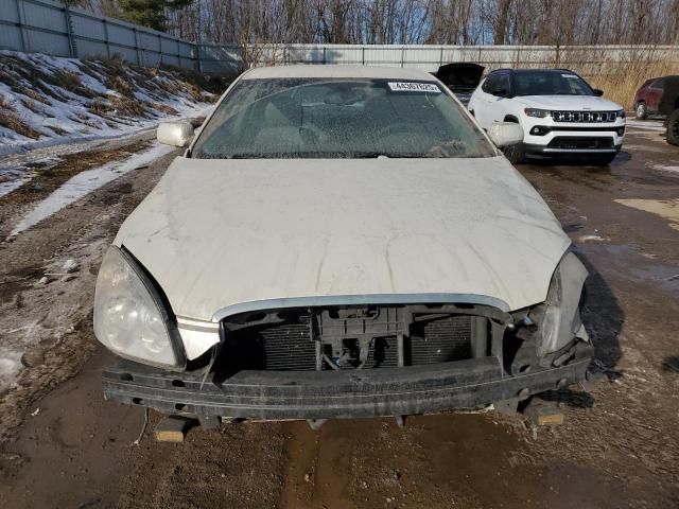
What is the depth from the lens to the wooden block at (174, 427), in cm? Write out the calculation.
Opposite edges: (154, 429), (187, 429)
Real size across the view ≈ 12.8 cm
Apparent size = 187 - 154 = 33 px
Focal length ≈ 470 px
Distance from the camera = focal length × real size / apparent size = 470 × 12.8 / 33 = 182.3 cm
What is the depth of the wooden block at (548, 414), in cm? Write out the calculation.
Opposite edges: (527, 415), (564, 415)
Real size across the view ≈ 14.3 cm
Apparent size = 564 - 527 = 37 px
Distance from the camera = focal length × real size / apparent size = 470 × 14.3 / 37 = 181.6 cm
